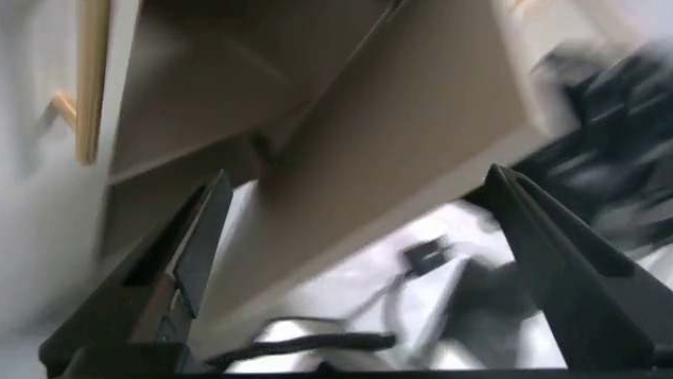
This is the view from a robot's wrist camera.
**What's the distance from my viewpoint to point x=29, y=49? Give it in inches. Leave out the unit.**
6.5

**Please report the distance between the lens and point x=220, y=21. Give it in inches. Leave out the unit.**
22.6

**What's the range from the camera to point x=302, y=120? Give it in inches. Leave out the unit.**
25.8

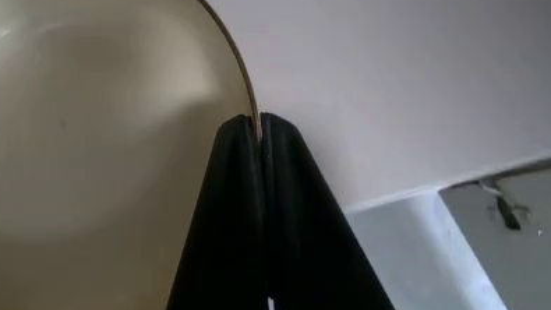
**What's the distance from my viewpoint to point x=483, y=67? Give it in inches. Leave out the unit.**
6.2

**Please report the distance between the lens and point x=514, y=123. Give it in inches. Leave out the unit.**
6.1

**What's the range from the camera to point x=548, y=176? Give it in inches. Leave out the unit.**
10.0

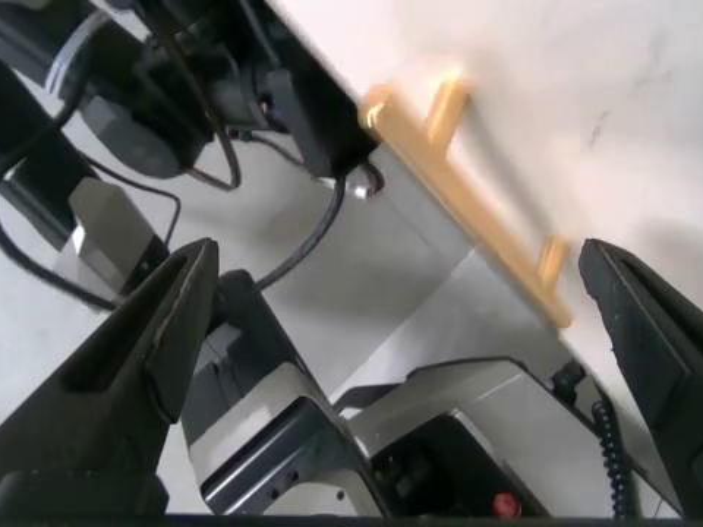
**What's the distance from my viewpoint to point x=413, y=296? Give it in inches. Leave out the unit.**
39.2

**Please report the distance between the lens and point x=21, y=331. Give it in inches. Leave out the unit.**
27.5

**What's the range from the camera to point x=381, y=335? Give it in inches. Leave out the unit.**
40.6

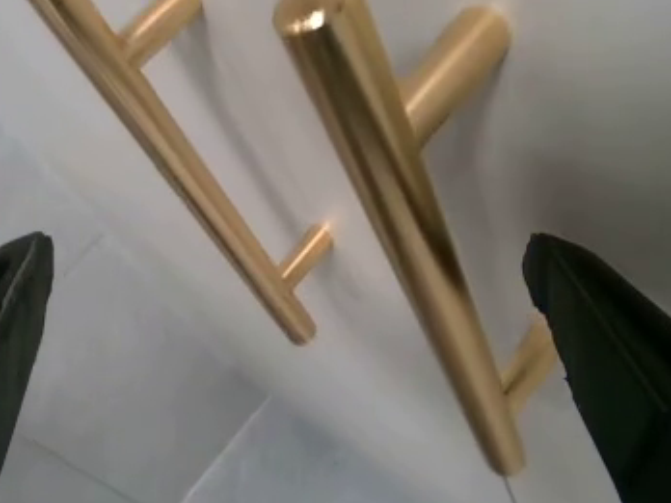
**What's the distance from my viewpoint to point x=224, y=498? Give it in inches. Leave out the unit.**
31.9

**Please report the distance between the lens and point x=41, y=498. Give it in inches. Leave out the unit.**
26.2

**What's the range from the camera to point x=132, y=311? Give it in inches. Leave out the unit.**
25.9

